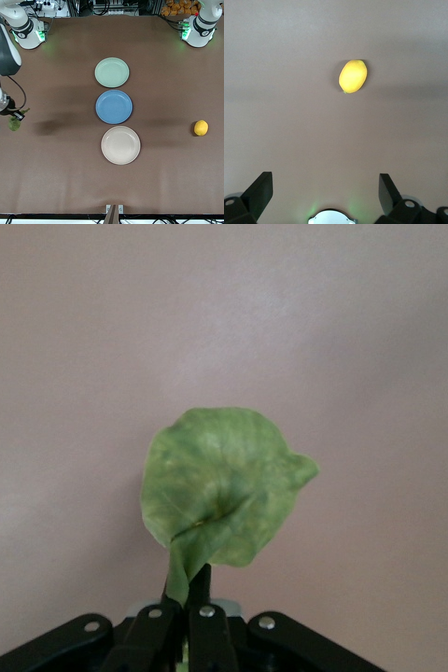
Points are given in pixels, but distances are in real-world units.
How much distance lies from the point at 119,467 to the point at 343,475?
235 millimetres

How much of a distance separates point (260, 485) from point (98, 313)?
0.273 meters

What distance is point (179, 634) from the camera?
0.128 m

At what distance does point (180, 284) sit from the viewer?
13.61 inches

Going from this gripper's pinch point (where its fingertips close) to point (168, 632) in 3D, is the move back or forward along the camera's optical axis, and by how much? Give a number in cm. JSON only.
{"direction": "back", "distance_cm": 5.5}

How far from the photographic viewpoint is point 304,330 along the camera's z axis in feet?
1.181

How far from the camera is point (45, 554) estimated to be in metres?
0.377

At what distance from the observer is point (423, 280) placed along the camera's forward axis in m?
0.361

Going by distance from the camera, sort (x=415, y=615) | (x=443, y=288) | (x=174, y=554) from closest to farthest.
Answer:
(x=174, y=554) < (x=443, y=288) < (x=415, y=615)

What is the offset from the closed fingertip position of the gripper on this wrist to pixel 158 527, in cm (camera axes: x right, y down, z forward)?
(-1.5, -2.4, 0.1)

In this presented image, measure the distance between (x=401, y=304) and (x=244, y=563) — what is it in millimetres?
326

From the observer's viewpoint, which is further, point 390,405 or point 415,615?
point 415,615

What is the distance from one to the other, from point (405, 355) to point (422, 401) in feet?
0.171

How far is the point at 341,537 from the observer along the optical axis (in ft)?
1.300

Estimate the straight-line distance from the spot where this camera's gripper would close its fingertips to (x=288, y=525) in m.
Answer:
0.243

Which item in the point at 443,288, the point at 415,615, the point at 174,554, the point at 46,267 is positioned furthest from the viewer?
the point at 415,615

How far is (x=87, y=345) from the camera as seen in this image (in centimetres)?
34.9

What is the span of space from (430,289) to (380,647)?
0.394 metres

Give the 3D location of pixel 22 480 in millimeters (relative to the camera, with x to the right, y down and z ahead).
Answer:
(-208, 34, 364)

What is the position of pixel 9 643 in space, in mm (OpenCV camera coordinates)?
(-238, 217, 390)

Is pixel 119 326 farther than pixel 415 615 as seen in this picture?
No

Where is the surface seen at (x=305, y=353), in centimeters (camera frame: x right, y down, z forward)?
(8.1, -9.4, 36.4)

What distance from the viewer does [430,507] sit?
1.306 feet

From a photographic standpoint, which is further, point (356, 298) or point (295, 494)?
point (356, 298)

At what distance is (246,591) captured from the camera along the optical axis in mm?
398

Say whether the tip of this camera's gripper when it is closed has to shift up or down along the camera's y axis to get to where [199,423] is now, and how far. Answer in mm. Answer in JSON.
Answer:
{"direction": "up", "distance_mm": 72}

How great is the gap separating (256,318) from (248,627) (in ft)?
1.003
